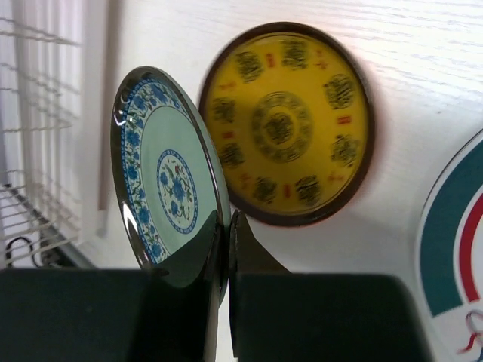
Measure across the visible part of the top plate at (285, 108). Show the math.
Real size: about 14.4 cm
Edges: (258, 26), (325, 217)
Size in pixels = sqrt((325 - 258)^2 + (217 - 26)^2) = 202 px
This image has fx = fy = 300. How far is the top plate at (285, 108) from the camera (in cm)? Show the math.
Depth = focal length * real size / size in pixels = 300 * 14.4 / 202 = 21.4 cm
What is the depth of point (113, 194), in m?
0.406
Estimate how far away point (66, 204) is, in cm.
46.8
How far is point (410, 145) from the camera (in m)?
0.190
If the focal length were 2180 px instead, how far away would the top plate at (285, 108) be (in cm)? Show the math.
Depth = focal length * real size / size in pixels = 2180 * 14.4 / 202 = 155.4 cm
